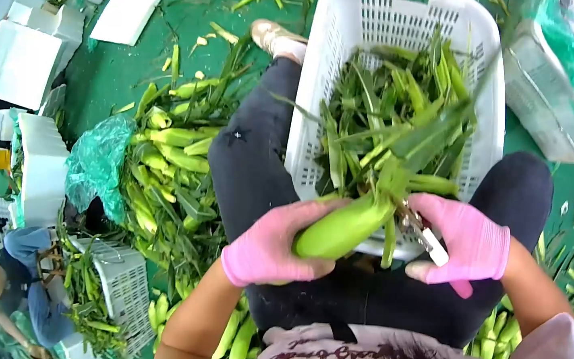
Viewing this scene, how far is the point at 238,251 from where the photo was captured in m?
0.273

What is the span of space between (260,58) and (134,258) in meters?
0.968

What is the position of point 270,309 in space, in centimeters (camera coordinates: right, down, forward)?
(-3.2, 22.8, 39.2)

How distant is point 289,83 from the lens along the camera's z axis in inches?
21.52

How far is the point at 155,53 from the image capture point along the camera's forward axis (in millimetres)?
944

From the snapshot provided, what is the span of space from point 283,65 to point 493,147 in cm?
54.1

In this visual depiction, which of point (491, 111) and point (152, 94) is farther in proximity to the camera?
point (152, 94)

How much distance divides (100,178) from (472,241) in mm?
1205

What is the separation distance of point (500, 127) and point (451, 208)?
0.302 meters

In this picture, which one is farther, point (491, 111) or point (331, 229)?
point (491, 111)

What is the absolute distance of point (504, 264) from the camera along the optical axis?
0.165m

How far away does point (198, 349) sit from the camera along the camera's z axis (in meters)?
0.295

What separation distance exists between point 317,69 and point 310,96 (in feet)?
0.204

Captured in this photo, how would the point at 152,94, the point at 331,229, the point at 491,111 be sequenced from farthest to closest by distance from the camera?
1. the point at 152,94
2. the point at 491,111
3. the point at 331,229

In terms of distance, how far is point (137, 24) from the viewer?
960 millimetres

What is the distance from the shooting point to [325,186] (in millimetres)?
599

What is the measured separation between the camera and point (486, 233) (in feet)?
0.615

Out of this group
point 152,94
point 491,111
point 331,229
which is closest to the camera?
point 331,229

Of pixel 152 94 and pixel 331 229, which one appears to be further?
pixel 152 94

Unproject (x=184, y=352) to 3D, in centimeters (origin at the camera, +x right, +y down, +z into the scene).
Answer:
(-16.5, 26.8, 29.1)

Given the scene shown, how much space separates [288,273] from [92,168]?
1027 millimetres

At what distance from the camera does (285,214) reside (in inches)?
10.90

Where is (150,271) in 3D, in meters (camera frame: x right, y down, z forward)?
(-0.637, 0.422, 0.961)
